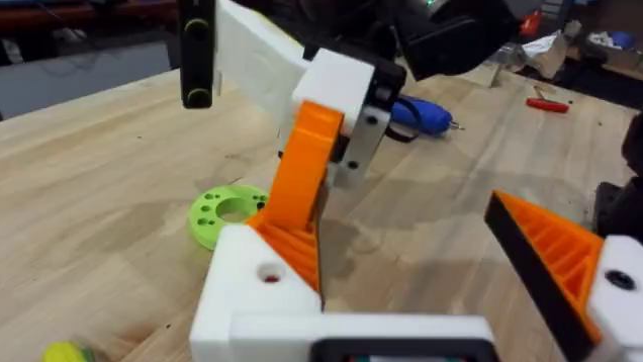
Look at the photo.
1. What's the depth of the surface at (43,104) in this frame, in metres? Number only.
1.29
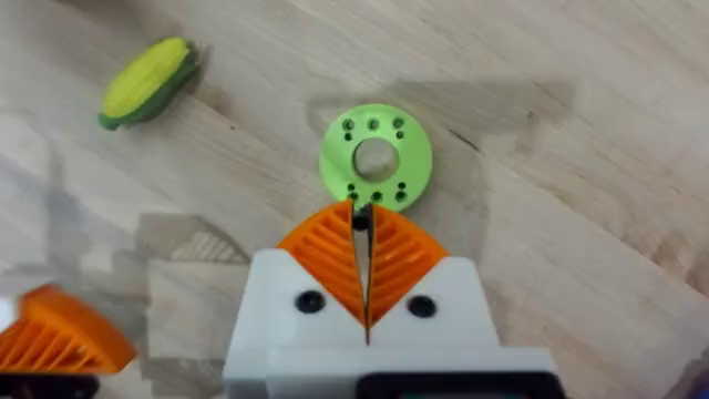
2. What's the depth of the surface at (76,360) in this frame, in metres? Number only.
0.20
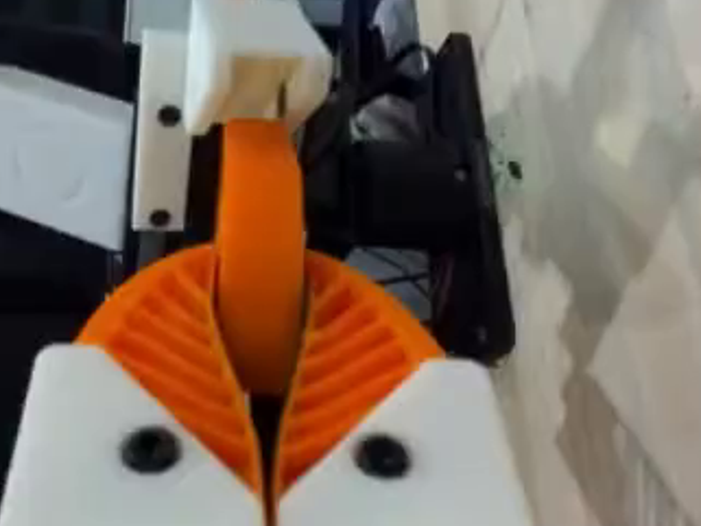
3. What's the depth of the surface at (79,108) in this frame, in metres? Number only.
0.28
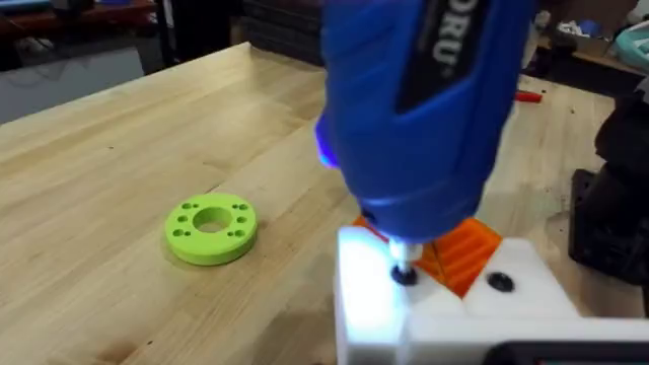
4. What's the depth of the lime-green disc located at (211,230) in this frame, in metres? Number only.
0.38
